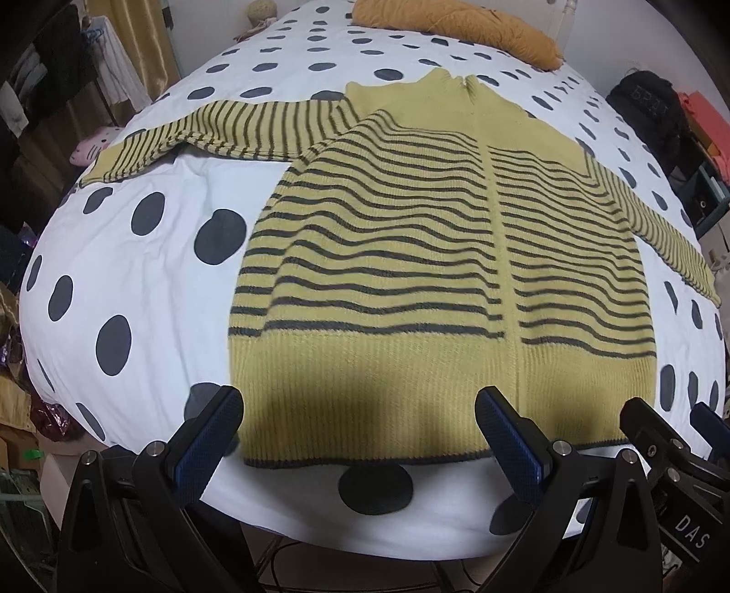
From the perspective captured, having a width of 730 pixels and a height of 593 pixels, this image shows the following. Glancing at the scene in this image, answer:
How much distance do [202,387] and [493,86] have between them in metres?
0.754

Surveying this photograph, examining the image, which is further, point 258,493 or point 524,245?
point 524,245

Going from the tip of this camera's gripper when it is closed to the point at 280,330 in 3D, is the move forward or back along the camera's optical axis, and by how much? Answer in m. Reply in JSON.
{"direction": "forward", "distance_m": 0.063}

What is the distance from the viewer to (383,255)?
23.5 cm

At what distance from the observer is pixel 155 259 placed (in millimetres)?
240

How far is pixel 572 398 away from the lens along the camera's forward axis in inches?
7.34

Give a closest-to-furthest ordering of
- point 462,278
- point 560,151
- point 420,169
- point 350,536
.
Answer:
point 350,536 < point 462,278 < point 420,169 < point 560,151

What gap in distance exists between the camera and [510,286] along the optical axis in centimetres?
23.3

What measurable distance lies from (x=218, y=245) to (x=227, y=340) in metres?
0.099

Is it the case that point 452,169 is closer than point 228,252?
No

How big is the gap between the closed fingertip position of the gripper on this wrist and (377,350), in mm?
65

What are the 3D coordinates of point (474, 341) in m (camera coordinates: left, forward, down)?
(-0.089, 0.205, 0.029)

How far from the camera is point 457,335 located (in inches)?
8.06

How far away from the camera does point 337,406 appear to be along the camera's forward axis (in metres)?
0.184

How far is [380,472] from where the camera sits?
18.2 centimetres

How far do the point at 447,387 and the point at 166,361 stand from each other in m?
0.235

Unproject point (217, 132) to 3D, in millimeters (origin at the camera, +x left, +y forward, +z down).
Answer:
(208, 314, -253)

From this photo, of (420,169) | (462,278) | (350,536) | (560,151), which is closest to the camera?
(350,536)

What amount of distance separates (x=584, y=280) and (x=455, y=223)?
0.164 metres

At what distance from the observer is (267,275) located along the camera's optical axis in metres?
0.222

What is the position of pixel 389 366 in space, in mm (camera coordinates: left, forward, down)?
(-20, 191, 43)

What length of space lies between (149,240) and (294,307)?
8.43 inches

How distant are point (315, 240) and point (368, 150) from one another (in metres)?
0.134

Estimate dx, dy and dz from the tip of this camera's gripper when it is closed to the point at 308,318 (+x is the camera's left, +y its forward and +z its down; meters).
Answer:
(0.037, 0.068, -0.025)

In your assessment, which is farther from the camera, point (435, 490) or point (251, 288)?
point (251, 288)

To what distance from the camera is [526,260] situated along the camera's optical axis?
0.247m

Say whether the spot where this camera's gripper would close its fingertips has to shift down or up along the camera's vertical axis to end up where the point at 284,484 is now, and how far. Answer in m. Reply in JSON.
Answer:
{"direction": "down", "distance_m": 0.101}
